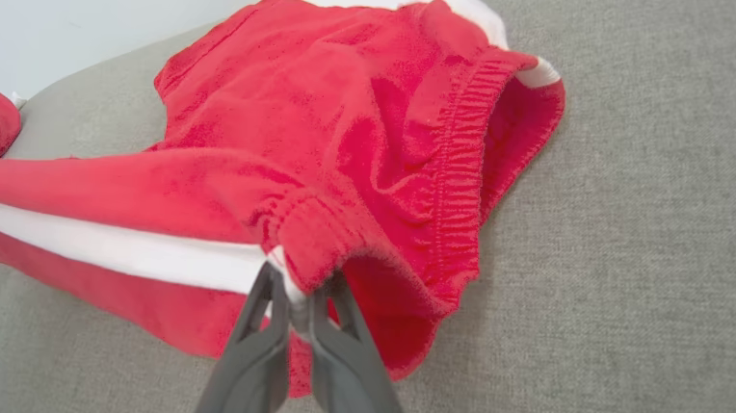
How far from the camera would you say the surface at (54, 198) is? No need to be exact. around 18 centimetres
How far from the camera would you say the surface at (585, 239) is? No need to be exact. around 17 centimetres
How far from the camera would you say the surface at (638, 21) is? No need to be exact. around 23 centimetres
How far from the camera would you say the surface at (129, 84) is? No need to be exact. around 44 centimetres
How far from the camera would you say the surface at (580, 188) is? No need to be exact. around 18 centimetres
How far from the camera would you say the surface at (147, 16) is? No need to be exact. around 72 centimetres
